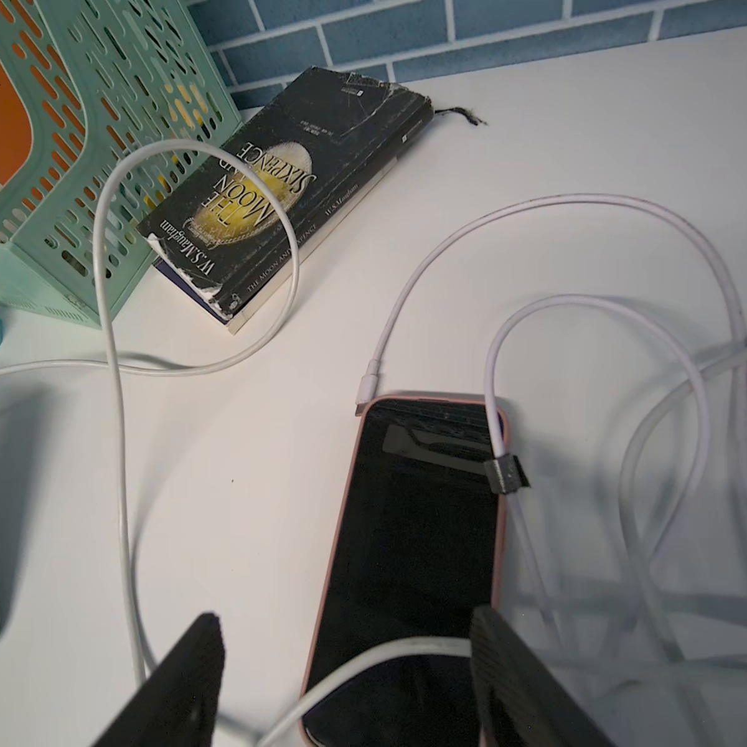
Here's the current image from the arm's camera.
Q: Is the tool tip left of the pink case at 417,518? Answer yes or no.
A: Yes
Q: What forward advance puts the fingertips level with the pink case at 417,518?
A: I'd say 8.5cm.
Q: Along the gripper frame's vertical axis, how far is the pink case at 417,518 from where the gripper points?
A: Shift 4.8cm down.
